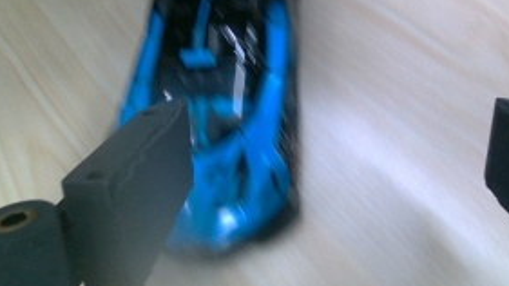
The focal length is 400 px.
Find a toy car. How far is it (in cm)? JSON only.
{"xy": [220, 55], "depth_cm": 14.8}
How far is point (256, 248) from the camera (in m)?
0.137
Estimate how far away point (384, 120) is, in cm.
15.7
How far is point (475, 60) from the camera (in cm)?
16.7
